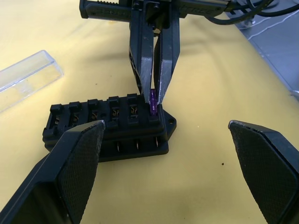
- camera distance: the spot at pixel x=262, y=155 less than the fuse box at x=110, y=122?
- yes
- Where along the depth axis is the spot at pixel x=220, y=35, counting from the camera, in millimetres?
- 234 mm
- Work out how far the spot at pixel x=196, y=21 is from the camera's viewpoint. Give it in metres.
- 0.257 m
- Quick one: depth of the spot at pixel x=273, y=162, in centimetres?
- 6.6 cm
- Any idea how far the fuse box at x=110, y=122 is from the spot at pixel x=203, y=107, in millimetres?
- 83 mm
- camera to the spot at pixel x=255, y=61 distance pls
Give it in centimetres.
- 20.0 cm
